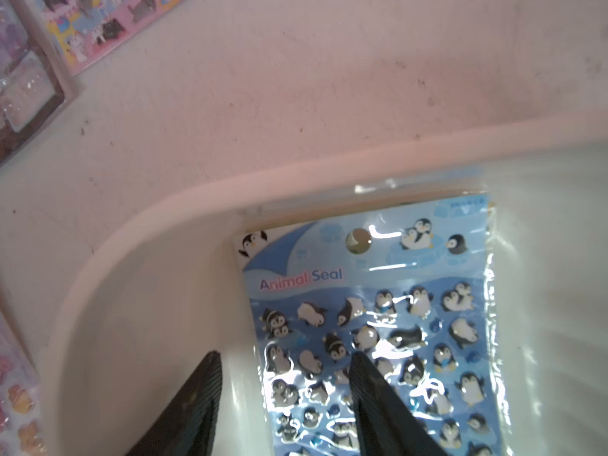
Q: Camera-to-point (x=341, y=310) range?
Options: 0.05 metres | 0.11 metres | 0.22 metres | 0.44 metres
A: 0.11 metres
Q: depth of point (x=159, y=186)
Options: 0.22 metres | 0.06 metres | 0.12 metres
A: 0.12 metres
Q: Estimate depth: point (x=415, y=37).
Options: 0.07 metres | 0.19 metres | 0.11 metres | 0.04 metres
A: 0.11 metres
